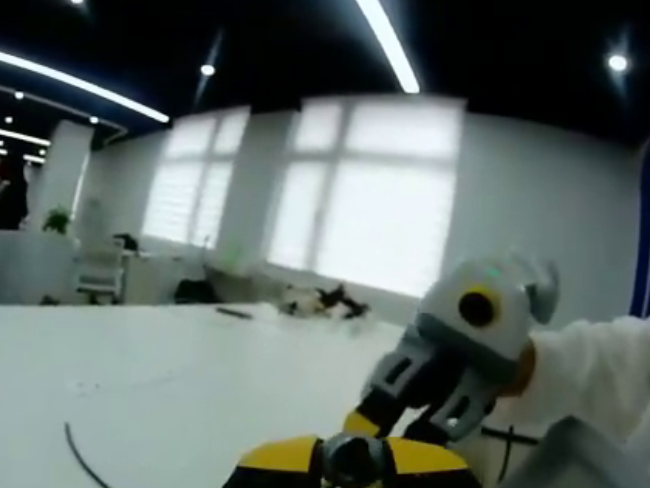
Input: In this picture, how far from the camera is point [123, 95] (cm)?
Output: 301.9 centimeters
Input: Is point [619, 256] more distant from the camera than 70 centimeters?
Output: Yep
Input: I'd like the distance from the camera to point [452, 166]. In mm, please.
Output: 2313 millimeters
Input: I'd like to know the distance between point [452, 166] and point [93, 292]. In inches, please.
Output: 127.9 inches
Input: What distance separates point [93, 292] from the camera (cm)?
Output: 246.9 centimeters
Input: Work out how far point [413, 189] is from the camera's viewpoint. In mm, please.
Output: 2417 millimeters
